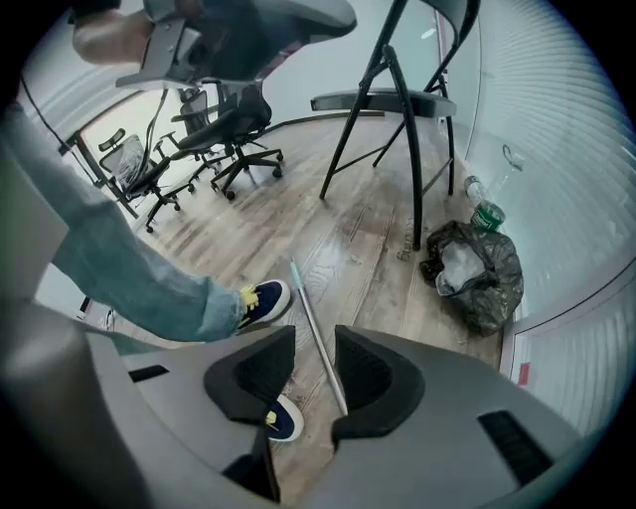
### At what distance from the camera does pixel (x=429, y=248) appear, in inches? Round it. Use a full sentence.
Pixel (x=429, y=248) sits 16 in from the camera.

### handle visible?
Yep.

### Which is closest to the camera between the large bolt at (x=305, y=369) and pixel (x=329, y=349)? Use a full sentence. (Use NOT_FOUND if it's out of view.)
NOT_FOUND

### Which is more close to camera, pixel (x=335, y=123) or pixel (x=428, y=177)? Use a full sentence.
Checking pixel (x=335, y=123) against pixel (x=428, y=177), the one with less depth is pixel (x=428, y=177).

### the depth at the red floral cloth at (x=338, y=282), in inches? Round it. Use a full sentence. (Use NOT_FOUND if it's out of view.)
NOT_FOUND

